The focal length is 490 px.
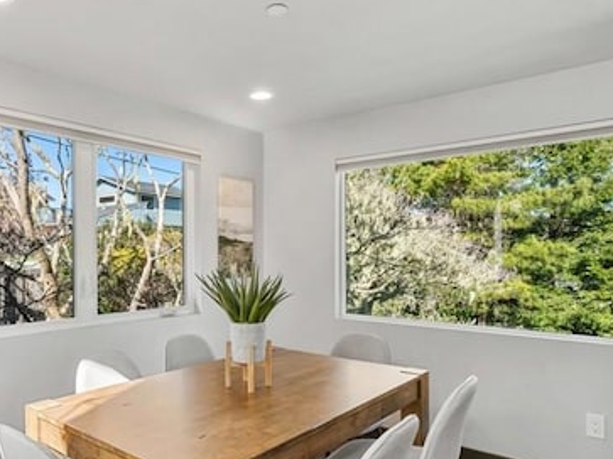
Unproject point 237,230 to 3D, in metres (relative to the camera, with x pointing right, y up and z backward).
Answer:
(-0.58, -0.01, -3.97)

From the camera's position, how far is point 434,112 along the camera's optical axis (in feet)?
11.6

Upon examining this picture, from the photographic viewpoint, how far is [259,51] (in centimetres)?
256

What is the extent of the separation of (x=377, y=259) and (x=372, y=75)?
1398 mm

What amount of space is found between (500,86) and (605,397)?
1888mm

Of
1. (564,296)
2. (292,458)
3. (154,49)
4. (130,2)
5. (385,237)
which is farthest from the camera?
(385,237)

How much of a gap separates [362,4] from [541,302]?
2.10 m

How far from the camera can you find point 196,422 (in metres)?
1.61

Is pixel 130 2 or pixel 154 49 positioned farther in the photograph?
pixel 154 49

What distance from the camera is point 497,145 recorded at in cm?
336

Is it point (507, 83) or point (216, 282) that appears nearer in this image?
point (216, 282)

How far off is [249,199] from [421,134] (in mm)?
1416

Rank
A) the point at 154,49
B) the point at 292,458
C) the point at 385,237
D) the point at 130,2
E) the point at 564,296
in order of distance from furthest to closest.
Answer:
the point at 385,237 > the point at 564,296 > the point at 154,49 > the point at 130,2 > the point at 292,458

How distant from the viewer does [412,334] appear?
3551 mm

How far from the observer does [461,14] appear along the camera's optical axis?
7.59 ft

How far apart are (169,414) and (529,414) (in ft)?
7.74

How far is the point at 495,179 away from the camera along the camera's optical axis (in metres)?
3.40

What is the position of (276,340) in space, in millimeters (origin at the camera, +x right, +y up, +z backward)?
(-277, -944, -4157)

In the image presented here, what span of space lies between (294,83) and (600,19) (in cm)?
150

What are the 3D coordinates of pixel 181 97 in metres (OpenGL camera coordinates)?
(-0.84, 0.87, -3.23)

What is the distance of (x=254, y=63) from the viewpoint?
2.72 metres

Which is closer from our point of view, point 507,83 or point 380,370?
point 380,370

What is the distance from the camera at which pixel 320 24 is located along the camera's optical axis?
2311mm
